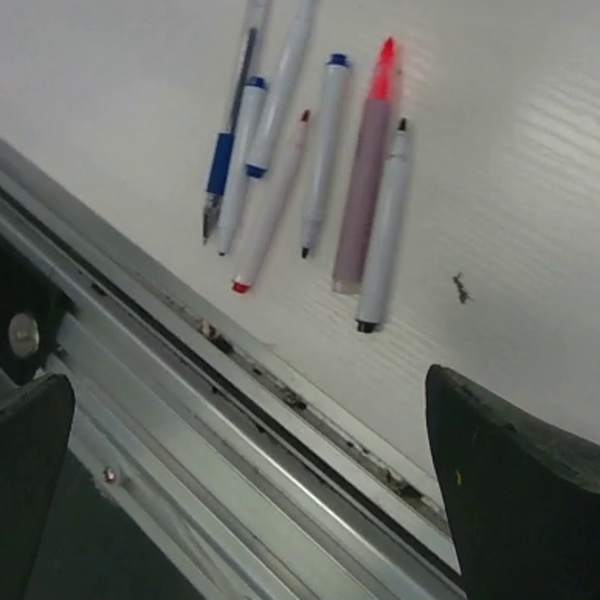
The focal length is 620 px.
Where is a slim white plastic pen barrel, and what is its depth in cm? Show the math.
Position in the image: (386, 227)
Edge pixels: (369, 331), (405, 119)
Apparent span = √((405 − 369)² + (331 − 119)²) = 215 px
Physical span ≈ 8.8 cm
Depth = focal length × physical span / apparent span = 620 × 8.8 / 215 = 25.4 cm
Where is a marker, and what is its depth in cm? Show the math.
Position in the image: (262, 231)
Edge pixels: (237, 292), (309, 117)
Apparent span = √((309 − 237)² + (292 − 117)²) = 189 px
Physical span ≈ 8.6 cm
Depth = focal length × physical span / apparent span = 620 × 8.6 / 189 = 28.2 cm
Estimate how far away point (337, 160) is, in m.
0.266
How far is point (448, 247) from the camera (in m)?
0.240
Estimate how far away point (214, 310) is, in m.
0.312
